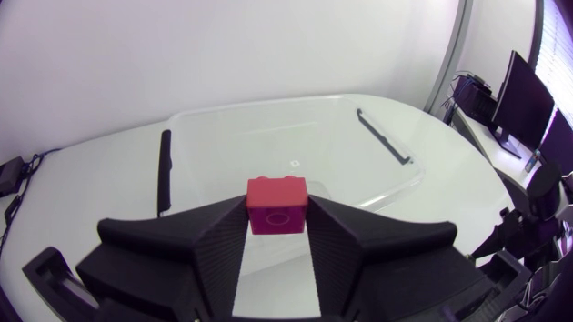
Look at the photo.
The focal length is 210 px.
Give the 3D distance separating the spot at pixel (146, 57) and the empty container at (358, 169). Tell me briefly.

I get 52.7 cm.

Between the red brick at (277, 206) and the spot at pixel (376, 13), what's the distance? Tell me briefly.

I'd say 80.1 cm.

Who's closer to the camera, the red brick at (277, 206) or the empty container at (358, 169)? Tell me briefly.

Should be the red brick.

What's the depth to the spot at pixel (164, 186)? Tell me briefly.

Approximately 15.0 cm.

Guess how far the spot at pixel (376, 13) is from the lens. Tell me briefly.

That's 56.0 cm.

